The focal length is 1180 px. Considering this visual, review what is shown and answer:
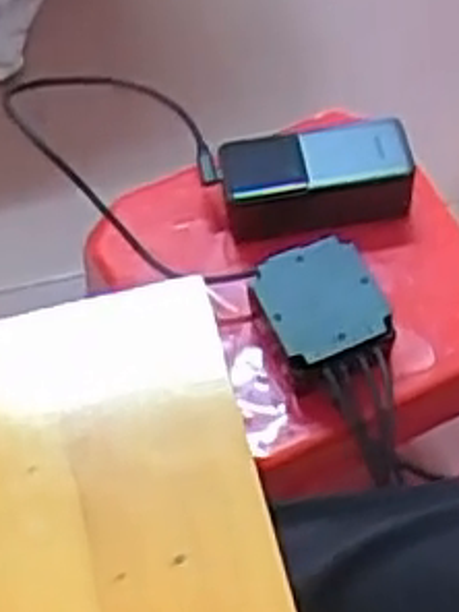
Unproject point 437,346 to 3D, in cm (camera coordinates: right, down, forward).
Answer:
(13.7, 2.6, 77.1)

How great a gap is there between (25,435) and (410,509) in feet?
0.62

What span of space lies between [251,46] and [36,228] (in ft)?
1.19

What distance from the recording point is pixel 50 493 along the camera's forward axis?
1.633 feet

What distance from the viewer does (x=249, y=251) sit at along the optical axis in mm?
823

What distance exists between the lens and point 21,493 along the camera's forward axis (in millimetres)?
500

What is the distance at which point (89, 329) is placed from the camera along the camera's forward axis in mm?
528

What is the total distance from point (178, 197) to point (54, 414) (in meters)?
0.34

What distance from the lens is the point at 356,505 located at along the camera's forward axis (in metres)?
0.58

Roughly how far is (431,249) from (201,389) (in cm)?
34.0

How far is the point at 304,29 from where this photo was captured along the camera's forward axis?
133.3cm

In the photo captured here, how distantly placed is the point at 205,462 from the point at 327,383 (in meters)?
0.26

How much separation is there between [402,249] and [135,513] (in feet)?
1.25

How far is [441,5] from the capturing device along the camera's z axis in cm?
132.8

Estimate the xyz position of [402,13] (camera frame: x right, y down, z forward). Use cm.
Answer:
(19.4, -32.4, 133.8)

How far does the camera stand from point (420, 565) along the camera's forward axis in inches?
21.15

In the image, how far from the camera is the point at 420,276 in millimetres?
797

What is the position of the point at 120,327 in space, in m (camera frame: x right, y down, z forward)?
(-0.047, 0.010, 0.527)
